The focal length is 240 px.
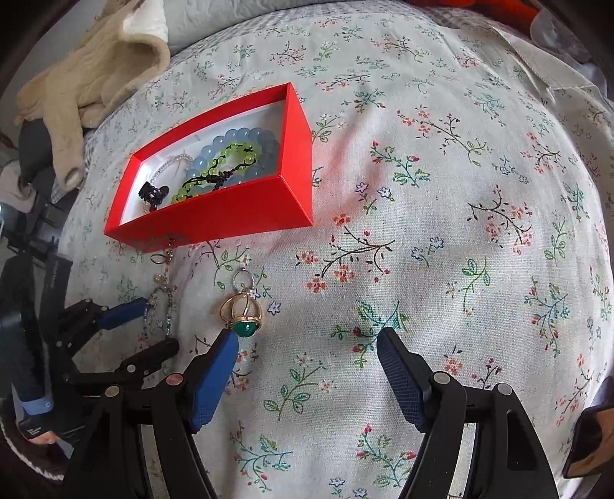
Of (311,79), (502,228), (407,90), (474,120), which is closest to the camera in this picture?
(502,228)

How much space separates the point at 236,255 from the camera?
0.535 ft

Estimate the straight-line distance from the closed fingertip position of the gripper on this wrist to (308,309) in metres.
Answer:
0.018

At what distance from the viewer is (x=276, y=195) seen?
11.9cm

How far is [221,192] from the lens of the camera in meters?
0.113

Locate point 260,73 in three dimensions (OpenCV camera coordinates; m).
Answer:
(-0.071, -0.294, 0.256)

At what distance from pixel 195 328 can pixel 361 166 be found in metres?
0.172

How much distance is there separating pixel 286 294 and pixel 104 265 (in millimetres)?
263

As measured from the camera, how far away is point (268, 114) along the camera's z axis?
0.141m

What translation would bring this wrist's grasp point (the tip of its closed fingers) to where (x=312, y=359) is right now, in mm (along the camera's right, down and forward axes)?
(2, 16, 3)

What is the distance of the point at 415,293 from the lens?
127mm

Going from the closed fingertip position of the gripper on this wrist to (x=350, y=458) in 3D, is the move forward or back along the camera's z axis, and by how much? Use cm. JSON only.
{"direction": "back", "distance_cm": 2.2}

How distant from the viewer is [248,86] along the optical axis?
0.242m

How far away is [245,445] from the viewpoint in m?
0.118

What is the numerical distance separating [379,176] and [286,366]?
0.140 m

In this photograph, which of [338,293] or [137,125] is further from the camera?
[137,125]

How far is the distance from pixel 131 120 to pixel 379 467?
69.0 cm

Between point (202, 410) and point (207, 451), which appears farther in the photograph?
point (207, 451)

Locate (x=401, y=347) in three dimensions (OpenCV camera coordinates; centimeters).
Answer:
(4.1, 3.3, 9.4)

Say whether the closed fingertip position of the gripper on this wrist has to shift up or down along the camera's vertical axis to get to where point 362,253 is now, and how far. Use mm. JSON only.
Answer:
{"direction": "up", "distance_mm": 47}

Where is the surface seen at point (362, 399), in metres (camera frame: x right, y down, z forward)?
(0.031, 0.074, 0.119)

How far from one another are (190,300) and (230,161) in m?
0.106

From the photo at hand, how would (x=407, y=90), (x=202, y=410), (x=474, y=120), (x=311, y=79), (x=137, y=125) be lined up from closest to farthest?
(x=202, y=410), (x=474, y=120), (x=407, y=90), (x=311, y=79), (x=137, y=125)

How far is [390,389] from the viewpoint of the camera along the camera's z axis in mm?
117

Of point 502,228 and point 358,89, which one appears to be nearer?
point 502,228

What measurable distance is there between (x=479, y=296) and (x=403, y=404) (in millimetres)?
85

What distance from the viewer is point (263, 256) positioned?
0.158 m
